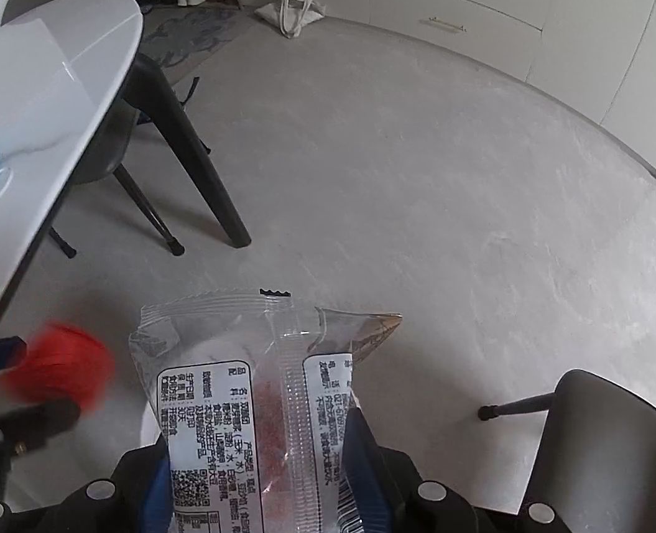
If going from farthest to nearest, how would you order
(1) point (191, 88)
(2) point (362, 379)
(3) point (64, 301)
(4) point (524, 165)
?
(1) point (191, 88)
(4) point (524, 165)
(3) point (64, 301)
(2) point (362, 379)

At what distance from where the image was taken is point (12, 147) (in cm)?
30.1

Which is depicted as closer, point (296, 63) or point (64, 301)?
point (64, 301)

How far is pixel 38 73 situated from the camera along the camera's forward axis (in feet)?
1.261

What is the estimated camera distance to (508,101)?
1.442 m

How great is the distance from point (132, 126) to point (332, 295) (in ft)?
2.206

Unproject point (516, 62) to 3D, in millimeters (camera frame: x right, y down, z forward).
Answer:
(886, -945, 1417)

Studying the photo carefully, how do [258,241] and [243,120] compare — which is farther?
[243,120]

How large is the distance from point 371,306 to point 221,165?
0.710 meters

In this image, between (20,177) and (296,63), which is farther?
(296,63)

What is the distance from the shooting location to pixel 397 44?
5.343 ft

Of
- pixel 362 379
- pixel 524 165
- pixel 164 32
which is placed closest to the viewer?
pixel 362 379

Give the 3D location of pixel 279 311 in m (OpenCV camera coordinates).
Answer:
(-0.014, 0.013, 0.113)

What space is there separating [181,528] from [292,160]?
4.146 feet

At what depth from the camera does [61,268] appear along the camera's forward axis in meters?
1.090

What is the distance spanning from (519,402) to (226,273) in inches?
32.65

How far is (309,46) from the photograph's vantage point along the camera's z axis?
1.630 metres

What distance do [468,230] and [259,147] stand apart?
2.467ft

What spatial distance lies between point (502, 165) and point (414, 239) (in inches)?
19.86

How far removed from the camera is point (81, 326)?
0.989 meters

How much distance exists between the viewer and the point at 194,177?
805mm

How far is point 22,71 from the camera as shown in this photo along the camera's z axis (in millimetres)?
401

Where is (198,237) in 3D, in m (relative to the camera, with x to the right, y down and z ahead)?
(-0.393, -0.094, 1.126)
